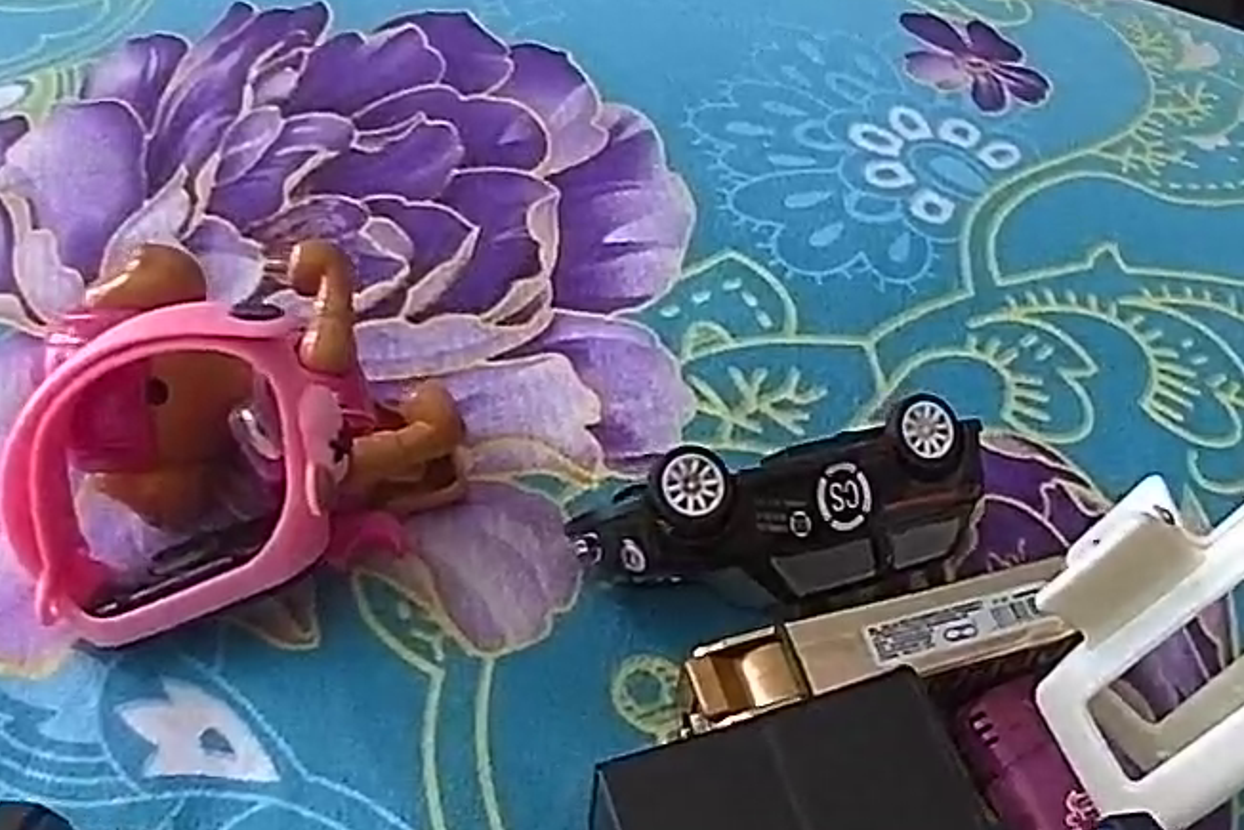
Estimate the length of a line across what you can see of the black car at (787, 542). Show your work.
Physical size ≈ 2.5 cm
Opposite edges: (769, 459), (802, 606)
Size in the image = √((802 − 769)² + (606 − 459)²) = 151 px
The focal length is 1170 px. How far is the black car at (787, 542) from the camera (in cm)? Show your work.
Distance from the camera = focal length × physical size ÷ size in the image = 1170 × 2.5 ÷ 151 = 19.4 cm
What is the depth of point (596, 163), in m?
0.276
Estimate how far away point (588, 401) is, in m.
0.230
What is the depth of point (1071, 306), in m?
0.252
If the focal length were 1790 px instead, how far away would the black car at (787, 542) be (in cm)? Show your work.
Distance from the camera = focal length × physical size ÷ size in the image = 1790 × 2.5 ÷ 151 = 29.6 cm
